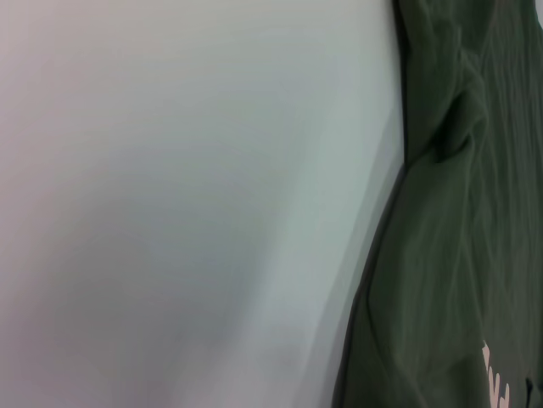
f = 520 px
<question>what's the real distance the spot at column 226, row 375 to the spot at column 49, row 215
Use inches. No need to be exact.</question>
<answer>3 in</answer>
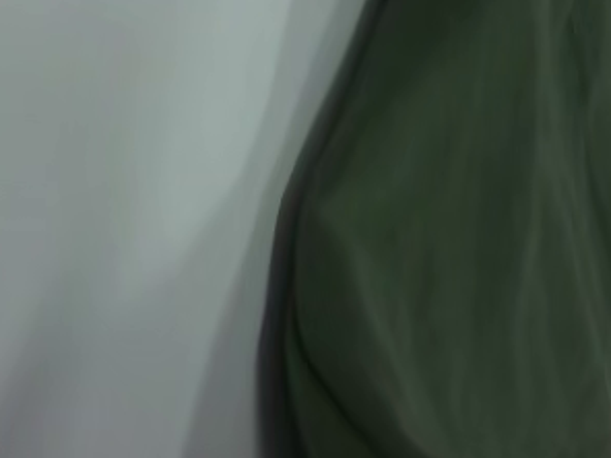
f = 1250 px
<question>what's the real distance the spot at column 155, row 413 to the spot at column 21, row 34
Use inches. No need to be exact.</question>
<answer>2 in</answer>
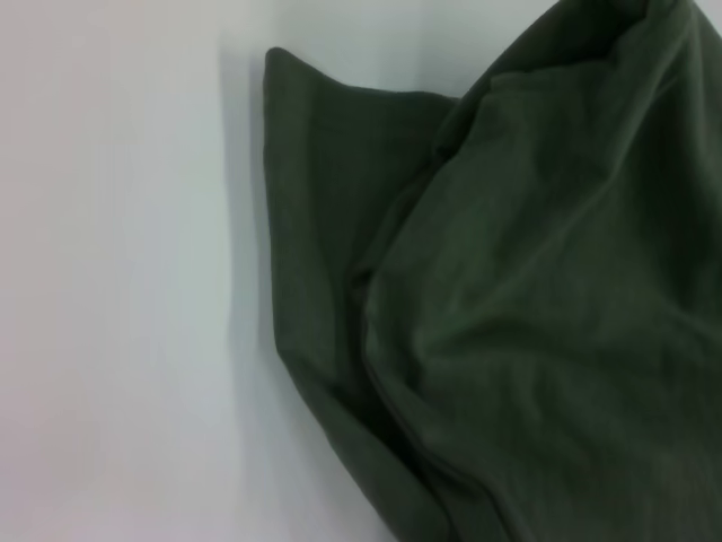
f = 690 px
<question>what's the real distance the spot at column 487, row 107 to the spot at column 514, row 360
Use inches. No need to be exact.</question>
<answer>3 in</answer>
